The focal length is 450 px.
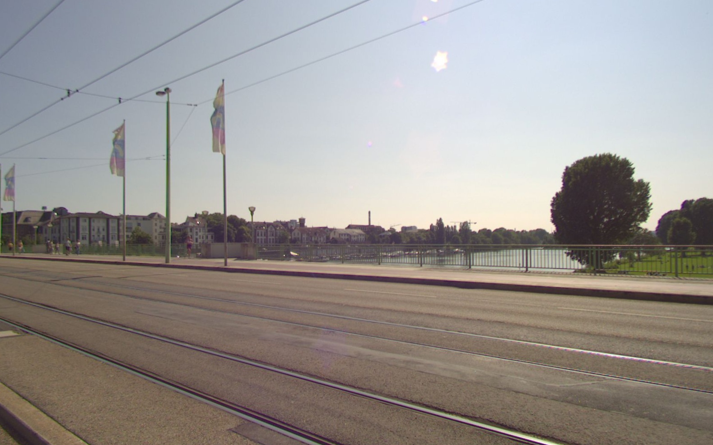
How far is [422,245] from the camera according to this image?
853 inches

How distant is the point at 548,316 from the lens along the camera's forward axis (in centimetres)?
884

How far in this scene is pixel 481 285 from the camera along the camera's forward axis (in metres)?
14.6

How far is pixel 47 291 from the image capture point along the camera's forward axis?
12133mm

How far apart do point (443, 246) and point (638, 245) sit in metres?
7.52

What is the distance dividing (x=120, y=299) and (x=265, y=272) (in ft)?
34.4

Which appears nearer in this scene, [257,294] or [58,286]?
[257,294]

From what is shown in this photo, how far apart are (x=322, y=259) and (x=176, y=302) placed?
52.0 ft

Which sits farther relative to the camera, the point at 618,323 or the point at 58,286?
the point at 58,286

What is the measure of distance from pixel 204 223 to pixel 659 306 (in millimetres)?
28671

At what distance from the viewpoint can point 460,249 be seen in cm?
2077

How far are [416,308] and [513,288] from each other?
5503 mm

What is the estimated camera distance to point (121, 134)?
31.3 metres

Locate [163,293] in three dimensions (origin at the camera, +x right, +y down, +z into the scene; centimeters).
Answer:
(-535, 191, 1208)

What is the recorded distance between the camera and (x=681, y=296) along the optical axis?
11.7 m

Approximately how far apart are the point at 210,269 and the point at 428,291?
554 inches

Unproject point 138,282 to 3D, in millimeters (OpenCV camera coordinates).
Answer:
(-8258, 2204, 16481)

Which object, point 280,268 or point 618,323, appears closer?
point 618,323

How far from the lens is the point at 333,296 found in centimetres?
1206

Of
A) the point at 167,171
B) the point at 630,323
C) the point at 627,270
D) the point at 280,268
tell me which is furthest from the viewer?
the point at 167,171

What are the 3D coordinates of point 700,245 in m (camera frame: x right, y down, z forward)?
(11.34, 0.76, 15.74)

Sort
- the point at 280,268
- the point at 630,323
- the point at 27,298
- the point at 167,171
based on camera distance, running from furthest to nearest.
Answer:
1. the point at 167,171
2. the point at 280,268
3. the point at 27,298
4. the point at 630,323

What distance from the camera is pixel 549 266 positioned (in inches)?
727
